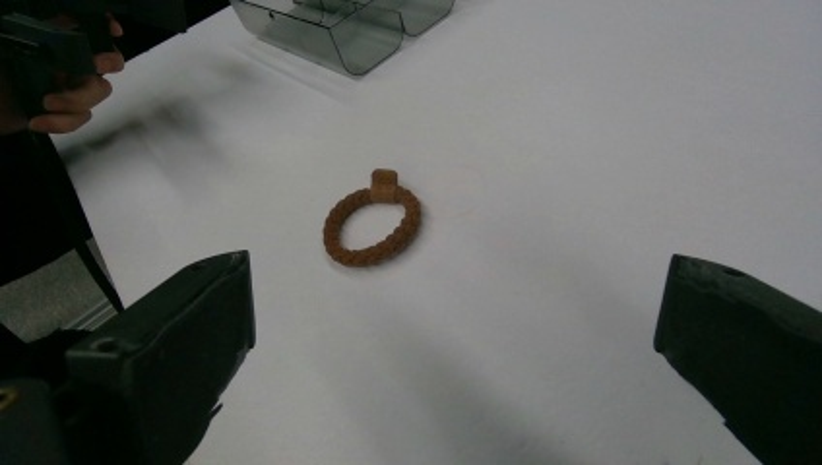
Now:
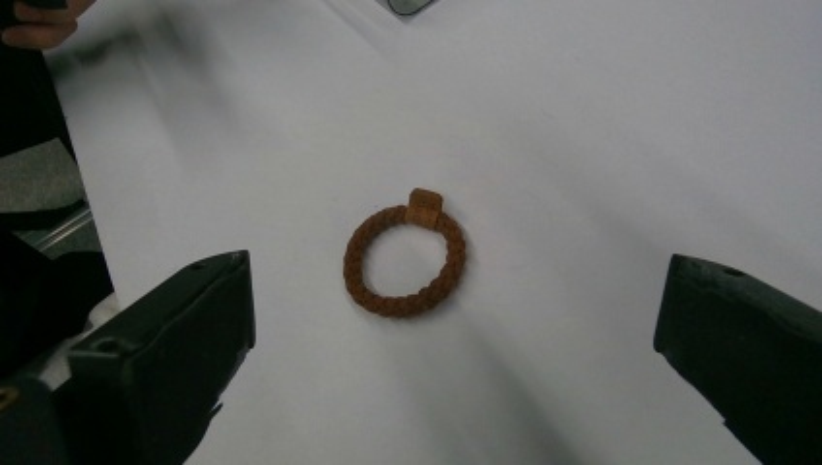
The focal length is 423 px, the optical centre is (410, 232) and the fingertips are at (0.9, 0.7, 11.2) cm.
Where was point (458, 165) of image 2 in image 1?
[408, 157]
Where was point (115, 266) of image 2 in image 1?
[120, 282]
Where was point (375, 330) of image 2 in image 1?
[351, 280]
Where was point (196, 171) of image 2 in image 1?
[193, 202]
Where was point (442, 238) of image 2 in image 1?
[401, 207]
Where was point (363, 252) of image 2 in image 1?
[338, 226]
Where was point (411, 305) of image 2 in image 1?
[381, 248]
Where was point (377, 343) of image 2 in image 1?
[353, 290]
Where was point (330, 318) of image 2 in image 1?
[314, 280]
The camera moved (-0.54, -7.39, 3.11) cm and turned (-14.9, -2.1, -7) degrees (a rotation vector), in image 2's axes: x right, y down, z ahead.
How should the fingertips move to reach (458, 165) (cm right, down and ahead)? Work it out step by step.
In image 1: (408, 157)
Lens distortion: small
With the camera's turn undone = (408, 157) rotated by (14.9, 2.1, 7) degrees = (441, 37)
Shift in y = 37 - 165 = -128 px
Pixels from centre = 37 - 232 = -195 px
Depth = (focal length · move down - pixels from centre · move ahead) / shift = (423 · (-7.39) - (-195) · 3.11) / (-128) = (-3125.97 - (-606.45)) / (-128) = -2519.52 / (-128) = 19.7 cm
Right of the camera = (x - centre x) · depth / focal length = (458 - 410) · 19.7 / 423 = 2.2 cm
Down from the camera = (y - centre y) · depth / focal length = (165 - 232) · 19.7 / 423 = -3.1 cm
From the fingertips = (right, down, depth) - fingertips = (2.2, -3.1, 19.7) - (0.9, 0.7, 11.2) = (1.3, -3.8, 8.5) cm
If I closed now, would that point be between the fingertips? no
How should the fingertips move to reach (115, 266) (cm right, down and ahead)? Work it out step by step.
In image 1: (120, 282)
Lens distortion: small
With the camera's turn undone = (120, 282) rotated by (14.9, 2.1, 7) degrees = (141, 137)
Shift in y = 137 - 266 = -129 px
Pixels from centre = 137 - 232 = -95 px
Depth = (focal length · move down - pixels from centre · move ahead) / shift = (423 · (-7.39) - (-95) · 3.11) / (-129) = (-3125.97 - (-295.45)) / (-129) = -2830.52 / (-129) = 21.9 cm
Right of the camera ≈ -15.4 cm
Down from the camera ≈ 1.8 cm
From the fingertips = (right, down, depth) - fingertips = (-15.4, 1.8, 21.9) - (0.9, 0.7, 11.2) = (-16.3, 1.1, 10.7) cm
If I closed now, would that point be between the fingertips? no
